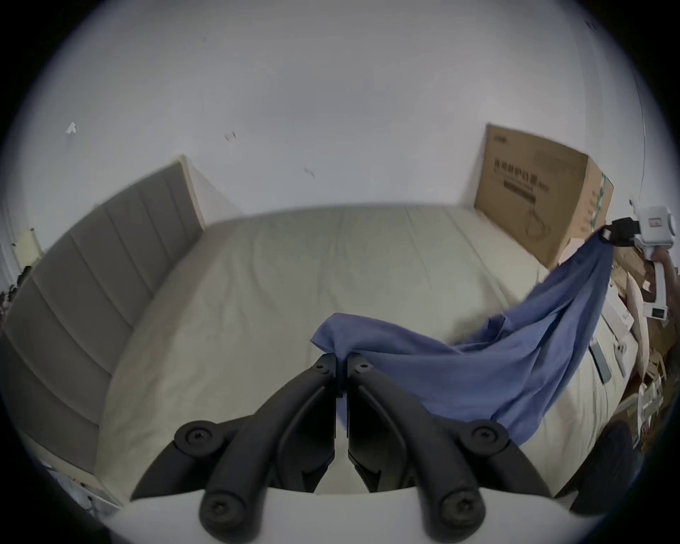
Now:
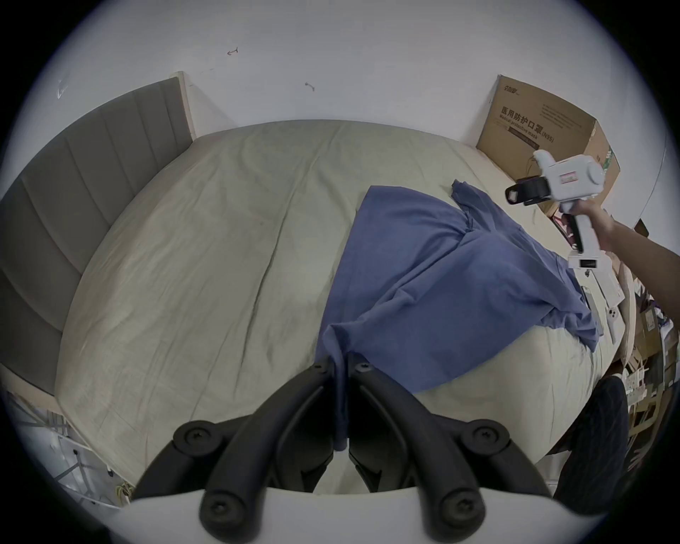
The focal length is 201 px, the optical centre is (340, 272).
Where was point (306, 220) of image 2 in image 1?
hidden
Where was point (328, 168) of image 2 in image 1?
[340, 285]
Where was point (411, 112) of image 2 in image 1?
[408, 186]
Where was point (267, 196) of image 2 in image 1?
[287, 329]
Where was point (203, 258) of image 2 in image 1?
[240, 399]
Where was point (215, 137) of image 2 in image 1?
[223, 228]
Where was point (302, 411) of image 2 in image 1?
on the gripper
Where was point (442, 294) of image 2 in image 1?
hidden
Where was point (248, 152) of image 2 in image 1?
[259, 260]
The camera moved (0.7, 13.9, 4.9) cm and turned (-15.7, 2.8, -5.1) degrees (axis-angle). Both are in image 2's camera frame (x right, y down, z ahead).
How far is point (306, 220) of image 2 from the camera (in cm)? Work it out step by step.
In image 1: hidden, so can't triangulate
Depth by eye ≈ 31.2 cm
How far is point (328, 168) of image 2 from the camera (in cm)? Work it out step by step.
In image 1: (340, 285)
Lens distortion: too large to triangulate
Depth by eye ≈ 42.5 cm
